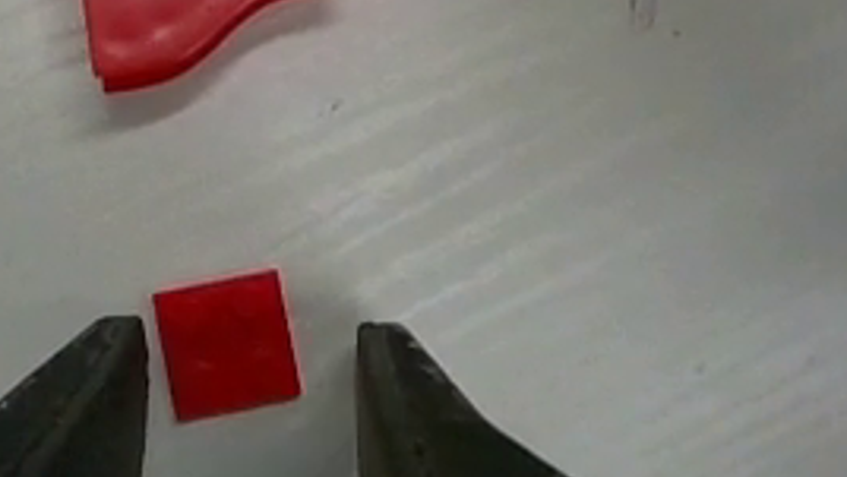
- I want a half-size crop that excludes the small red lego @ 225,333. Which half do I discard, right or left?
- left
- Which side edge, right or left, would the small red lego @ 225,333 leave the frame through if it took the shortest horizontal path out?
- left
